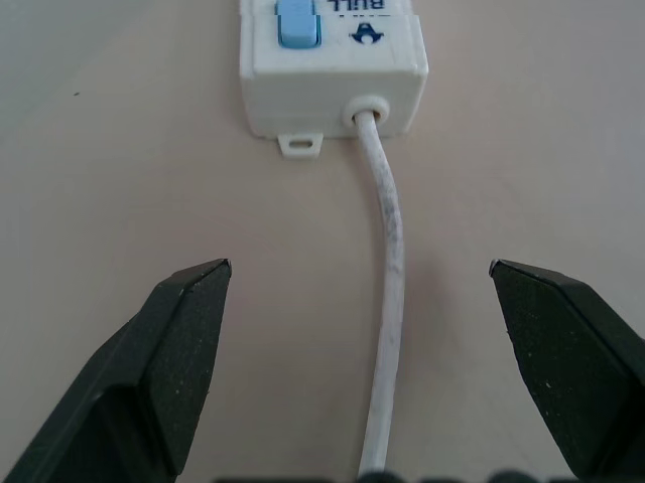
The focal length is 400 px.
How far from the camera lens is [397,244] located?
125mm

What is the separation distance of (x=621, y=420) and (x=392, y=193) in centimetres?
8.6

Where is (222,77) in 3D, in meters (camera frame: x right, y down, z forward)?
(-0.041, -0.067, 0.160)

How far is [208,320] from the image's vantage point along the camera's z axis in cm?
8.4

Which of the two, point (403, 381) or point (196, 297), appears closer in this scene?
point (196, 297)

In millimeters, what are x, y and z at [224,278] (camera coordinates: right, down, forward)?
(-24, 9, 96)

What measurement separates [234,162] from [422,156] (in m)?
0.069

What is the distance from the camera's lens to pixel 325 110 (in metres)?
0.138

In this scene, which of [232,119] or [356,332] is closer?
[356,332]

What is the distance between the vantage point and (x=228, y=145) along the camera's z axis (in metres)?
0.148

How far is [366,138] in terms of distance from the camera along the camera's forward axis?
137 mm

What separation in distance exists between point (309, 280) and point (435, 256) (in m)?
0.041

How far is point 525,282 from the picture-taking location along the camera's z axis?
0.283ft

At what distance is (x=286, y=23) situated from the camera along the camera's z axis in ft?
0.419

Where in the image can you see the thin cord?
(388, 302)

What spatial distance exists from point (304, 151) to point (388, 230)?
0.145 ft

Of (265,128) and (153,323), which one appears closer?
(153,323)

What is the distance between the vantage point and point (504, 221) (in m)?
0.136
